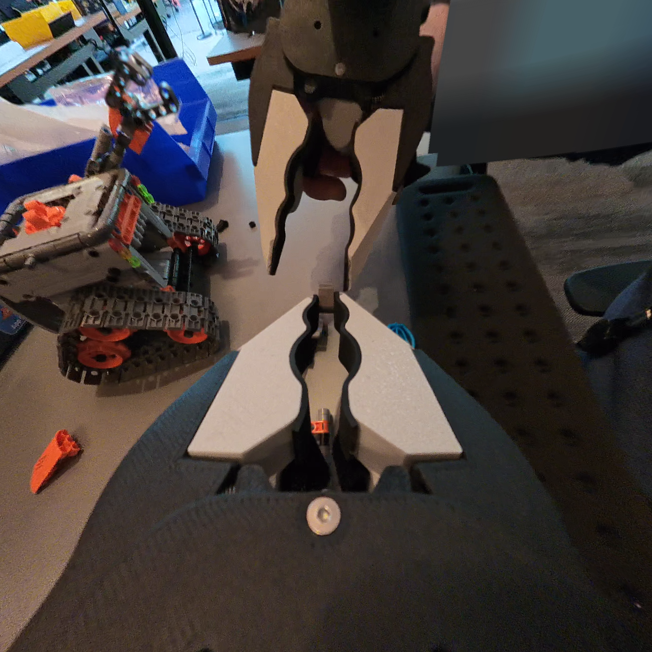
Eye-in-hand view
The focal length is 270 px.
- depth reading for the point at (73, 266) (cm): 18
- closer to viewer the point at (180, 368) vs the point at (114, 307): point at (114, 307)
- the point at (358, 25) depth (cm): 14
- Distance (the point at (114, 307), the point at (51, 303)) (cm): 8
- nearer item, the point at (484, 459) vs the point at (51, 303): point at (484, 459)
